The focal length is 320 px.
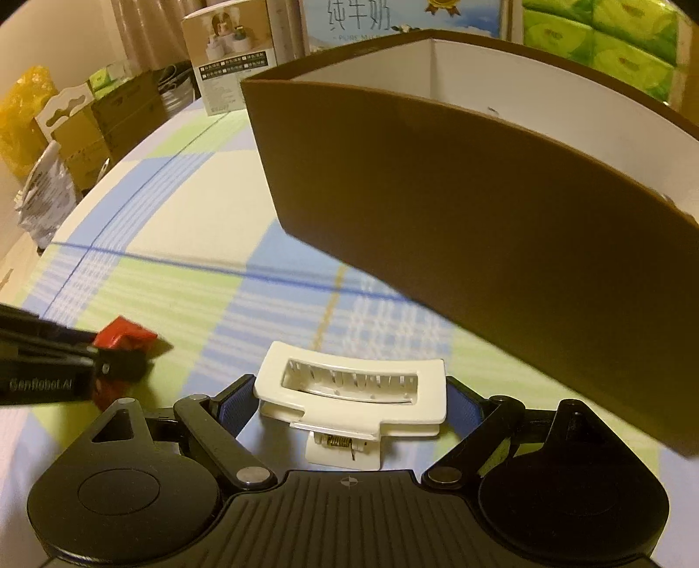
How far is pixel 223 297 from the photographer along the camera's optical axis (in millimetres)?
209

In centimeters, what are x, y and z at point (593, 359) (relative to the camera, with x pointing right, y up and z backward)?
(11.6, -2.7, -12.2)

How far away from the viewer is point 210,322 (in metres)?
0.20

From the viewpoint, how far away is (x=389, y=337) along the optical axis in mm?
181

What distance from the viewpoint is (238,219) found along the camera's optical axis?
256mm

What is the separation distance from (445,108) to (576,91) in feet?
0.81

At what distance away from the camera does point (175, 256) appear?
0.788 feet

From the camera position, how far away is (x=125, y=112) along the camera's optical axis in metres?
0.79

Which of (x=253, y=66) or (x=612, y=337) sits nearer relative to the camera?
(x=612, y=337)

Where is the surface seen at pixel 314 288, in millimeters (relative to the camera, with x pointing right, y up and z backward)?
(-22, 9, -206)

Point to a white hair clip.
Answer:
[354,393]

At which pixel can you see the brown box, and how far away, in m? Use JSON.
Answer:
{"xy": [481, 227], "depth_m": 0.122}

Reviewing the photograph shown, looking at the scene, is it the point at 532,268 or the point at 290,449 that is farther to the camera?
the point at 290,449

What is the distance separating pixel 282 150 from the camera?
167mm

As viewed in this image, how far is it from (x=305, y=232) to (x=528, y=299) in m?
0.15

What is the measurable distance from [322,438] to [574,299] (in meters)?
0.12

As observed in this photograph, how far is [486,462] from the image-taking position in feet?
0.21

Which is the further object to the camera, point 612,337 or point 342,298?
point 342,298

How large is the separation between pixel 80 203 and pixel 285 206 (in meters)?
0.38
